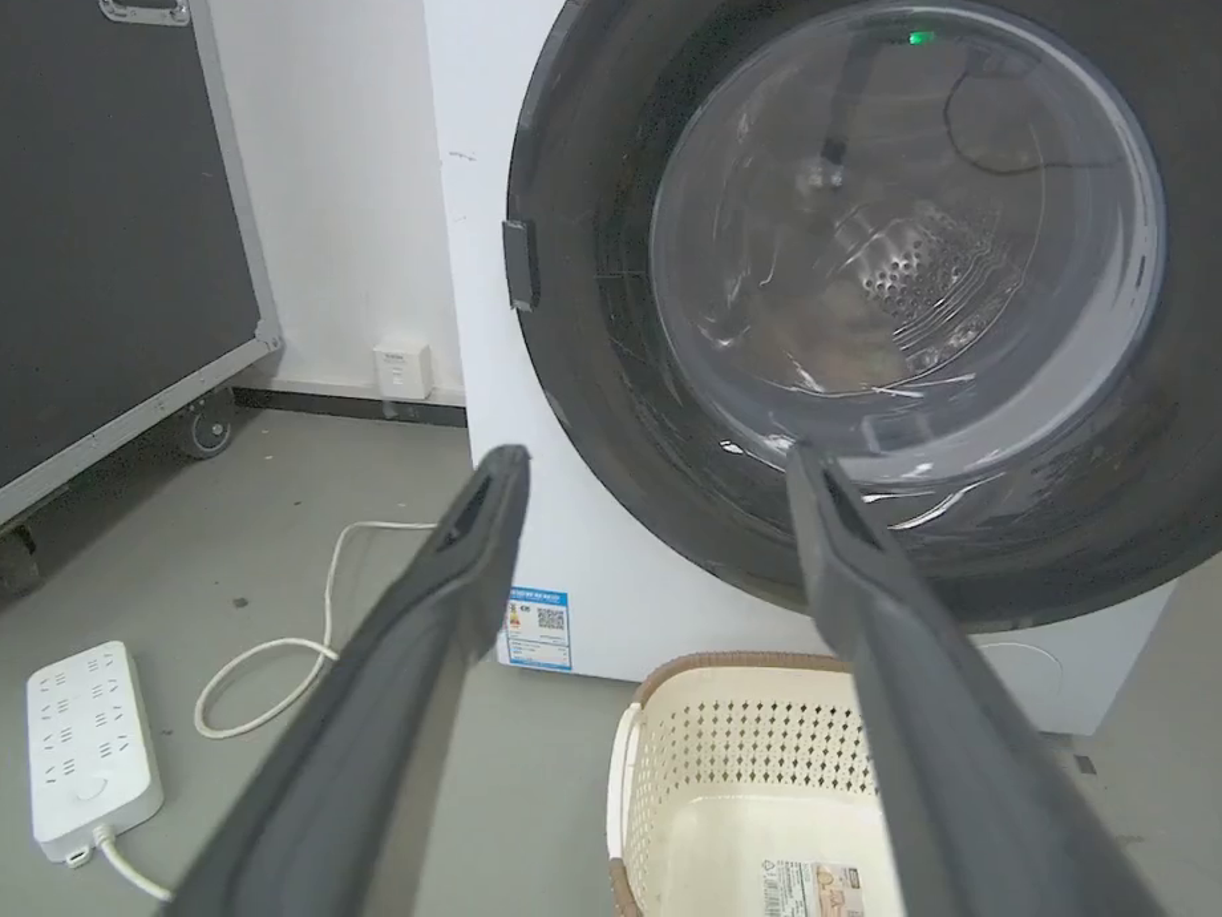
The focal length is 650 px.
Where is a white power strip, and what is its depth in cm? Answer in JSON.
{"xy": [88, 732], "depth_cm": 62.4}
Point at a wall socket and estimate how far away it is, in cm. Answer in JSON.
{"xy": [400, 356], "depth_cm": 119.1}
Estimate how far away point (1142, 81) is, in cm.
36.6
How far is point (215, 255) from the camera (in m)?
1.047
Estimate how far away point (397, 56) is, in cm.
98.5
